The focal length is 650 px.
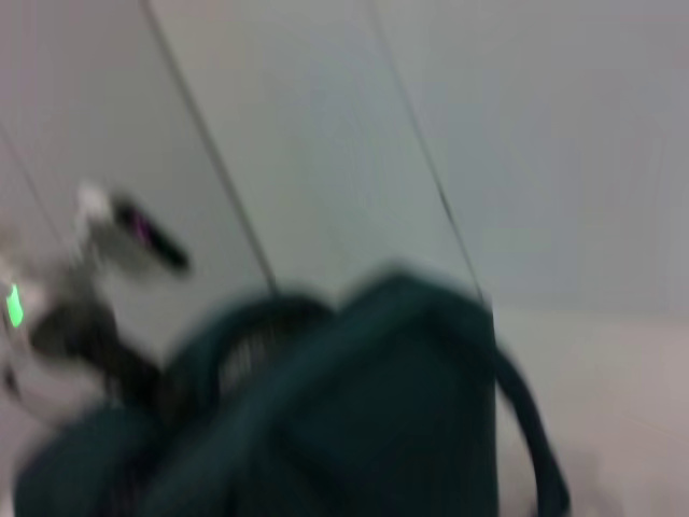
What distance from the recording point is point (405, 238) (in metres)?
0.86

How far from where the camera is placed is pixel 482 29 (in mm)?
572

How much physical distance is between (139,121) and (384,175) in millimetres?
682

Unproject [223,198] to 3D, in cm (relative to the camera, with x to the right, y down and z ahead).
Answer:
(-26.7, -12.8, 135.7)

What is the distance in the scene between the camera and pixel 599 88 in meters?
0.51

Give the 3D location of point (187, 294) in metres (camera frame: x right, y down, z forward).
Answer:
(-0.344, 0.072, 1.372)

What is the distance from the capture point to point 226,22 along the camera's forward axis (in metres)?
0.97

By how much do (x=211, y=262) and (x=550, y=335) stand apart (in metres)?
0.85

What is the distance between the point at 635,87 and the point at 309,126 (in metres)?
0.52

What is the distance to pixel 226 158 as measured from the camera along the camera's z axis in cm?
123.1

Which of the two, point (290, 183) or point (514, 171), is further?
point (290, 183)

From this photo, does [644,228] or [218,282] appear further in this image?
[218,282]

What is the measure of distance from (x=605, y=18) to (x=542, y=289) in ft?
0.96

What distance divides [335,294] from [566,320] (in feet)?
1.68

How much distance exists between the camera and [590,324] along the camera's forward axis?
657 mm

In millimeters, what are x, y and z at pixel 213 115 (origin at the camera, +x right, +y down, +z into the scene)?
(-249, -261, 1180)

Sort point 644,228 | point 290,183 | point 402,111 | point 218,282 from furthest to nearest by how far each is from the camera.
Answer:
point 218,282 → point 290,183 → point 402,111 → point 644,228

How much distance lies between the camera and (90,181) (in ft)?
4.25

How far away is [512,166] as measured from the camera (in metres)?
0.63

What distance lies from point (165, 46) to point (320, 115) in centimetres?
50.8

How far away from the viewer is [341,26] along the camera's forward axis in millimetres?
743

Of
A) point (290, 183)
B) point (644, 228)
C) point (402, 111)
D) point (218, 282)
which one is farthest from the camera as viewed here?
point (218, 282)
